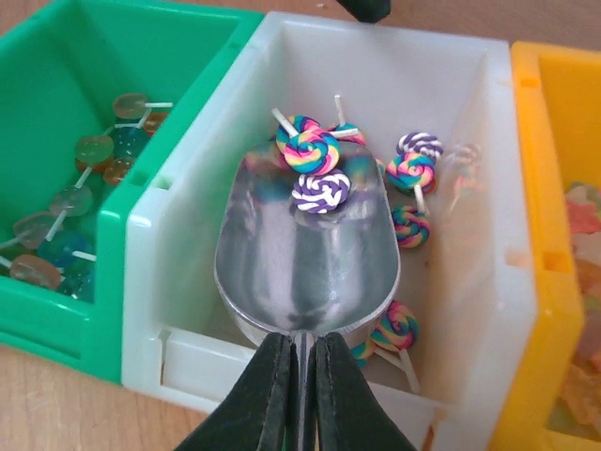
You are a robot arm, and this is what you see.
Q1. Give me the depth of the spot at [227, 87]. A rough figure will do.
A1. 153 mm.

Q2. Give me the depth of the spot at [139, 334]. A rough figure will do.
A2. 122 mm.

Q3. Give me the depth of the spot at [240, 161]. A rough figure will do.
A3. 152 mm.

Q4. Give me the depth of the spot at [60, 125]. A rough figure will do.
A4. 210 mm.

